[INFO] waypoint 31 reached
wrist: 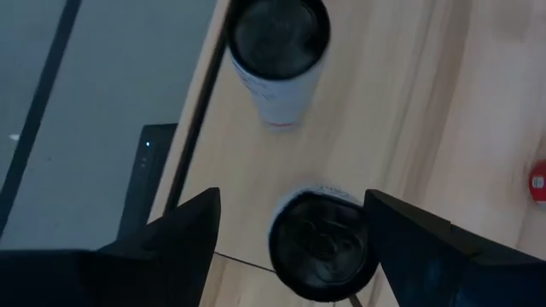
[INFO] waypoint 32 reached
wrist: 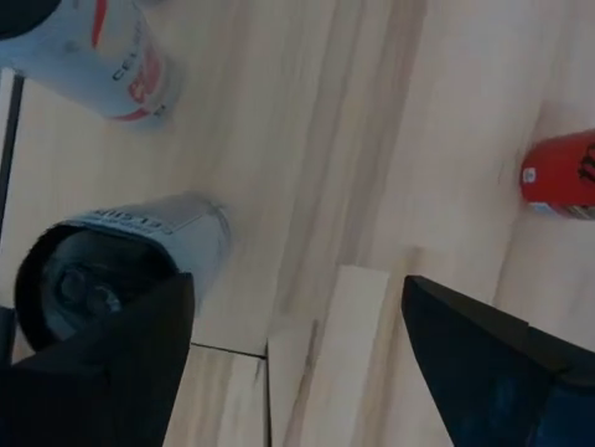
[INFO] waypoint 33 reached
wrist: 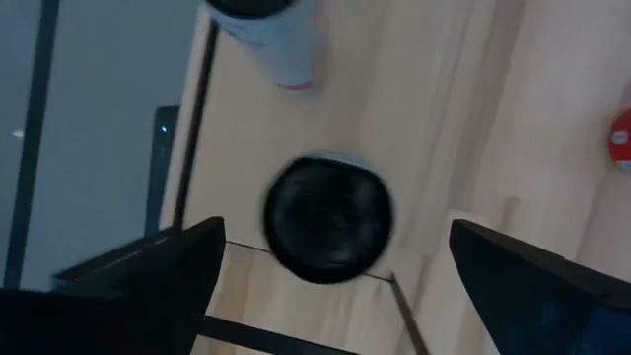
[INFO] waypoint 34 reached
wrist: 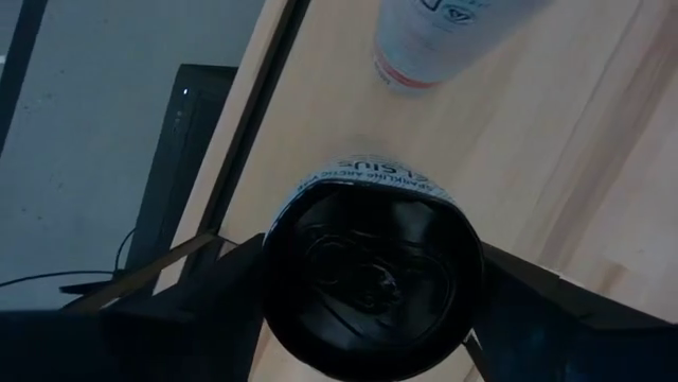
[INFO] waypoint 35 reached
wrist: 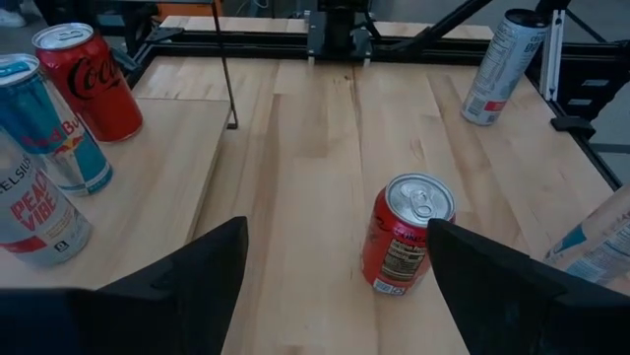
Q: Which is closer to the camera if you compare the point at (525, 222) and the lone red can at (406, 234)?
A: The lone red can at (406, 234) is closest.
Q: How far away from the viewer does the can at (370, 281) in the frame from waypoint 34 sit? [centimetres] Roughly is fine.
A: Depth: 9 centimeters.
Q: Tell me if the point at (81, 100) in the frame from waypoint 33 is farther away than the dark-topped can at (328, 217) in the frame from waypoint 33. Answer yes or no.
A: yes
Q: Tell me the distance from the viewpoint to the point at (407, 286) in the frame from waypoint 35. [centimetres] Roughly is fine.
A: 30 centimeters or so.
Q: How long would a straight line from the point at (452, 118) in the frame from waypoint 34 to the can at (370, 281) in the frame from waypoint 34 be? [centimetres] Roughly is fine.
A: Roughly 18 centimeters.
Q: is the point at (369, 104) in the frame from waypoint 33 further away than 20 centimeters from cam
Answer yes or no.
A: yes
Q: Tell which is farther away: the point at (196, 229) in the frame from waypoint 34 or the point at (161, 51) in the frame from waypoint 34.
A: The point at (161, 51) in the frame from waypoint 34.
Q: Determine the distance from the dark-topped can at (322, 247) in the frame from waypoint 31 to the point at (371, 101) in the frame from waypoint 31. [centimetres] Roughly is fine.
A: 21 centimeters or so.
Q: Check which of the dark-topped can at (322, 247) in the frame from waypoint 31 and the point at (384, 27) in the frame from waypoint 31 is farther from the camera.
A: The point at (384, 27) in the frame from waypoint 31 is the more distant one.
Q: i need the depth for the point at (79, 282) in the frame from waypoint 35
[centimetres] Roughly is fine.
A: 28 centimeters.
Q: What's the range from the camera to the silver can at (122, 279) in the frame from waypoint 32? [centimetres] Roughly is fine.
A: Somewhere near 12 centimeters.
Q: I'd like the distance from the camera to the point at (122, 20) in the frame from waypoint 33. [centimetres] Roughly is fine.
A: 117 centimeters.
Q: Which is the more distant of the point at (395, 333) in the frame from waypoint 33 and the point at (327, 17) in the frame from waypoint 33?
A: The more distant is the point at (395, 333) in the frame from waypoint 33.
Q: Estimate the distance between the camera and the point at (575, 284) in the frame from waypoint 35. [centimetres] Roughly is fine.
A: The point at (575, 284) in the frame from waypoint 35 sits about 7 centimeters away.
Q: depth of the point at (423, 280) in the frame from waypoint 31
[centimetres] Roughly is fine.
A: Depth: 8 centimeters.
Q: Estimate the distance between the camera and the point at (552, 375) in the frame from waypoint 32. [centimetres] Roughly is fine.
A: Around 6 centimeters.
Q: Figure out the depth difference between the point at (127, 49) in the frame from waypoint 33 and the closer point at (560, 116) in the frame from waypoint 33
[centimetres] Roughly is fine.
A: Close to 87 centimeters.
